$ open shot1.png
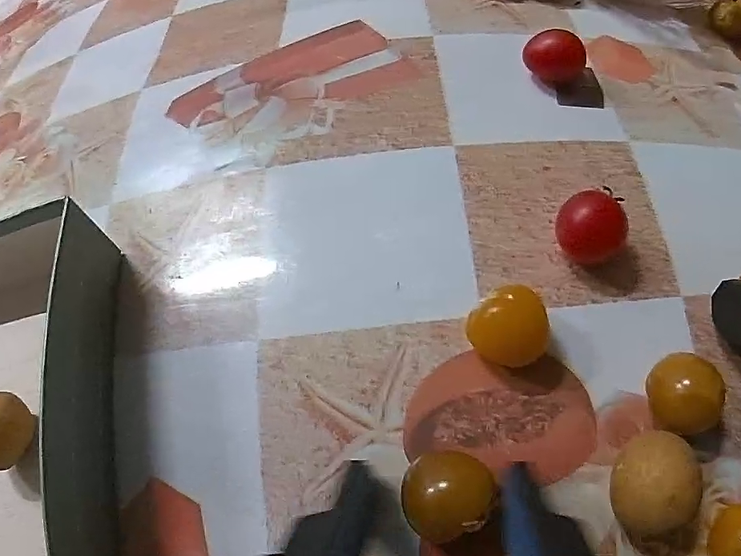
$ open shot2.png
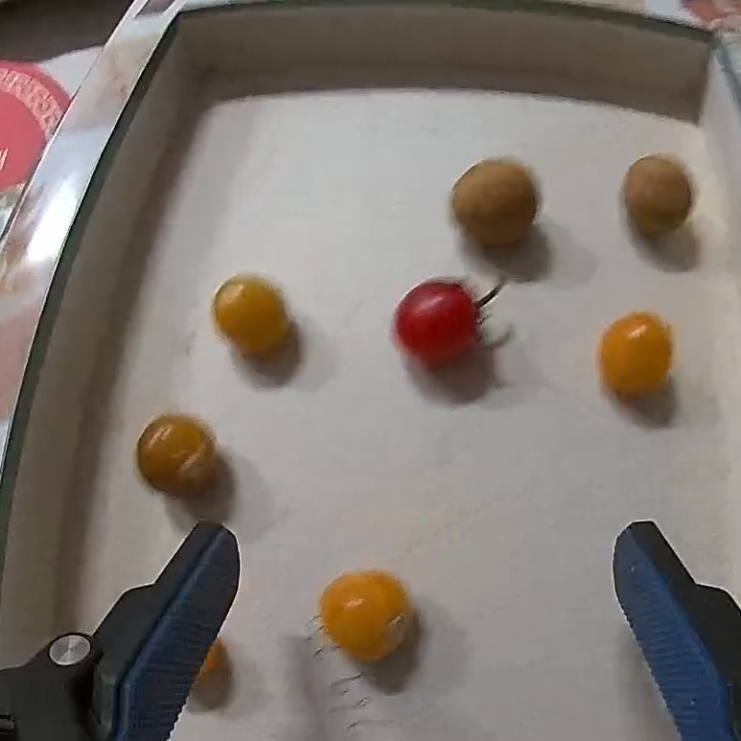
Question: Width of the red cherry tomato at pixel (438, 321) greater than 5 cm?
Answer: Nope

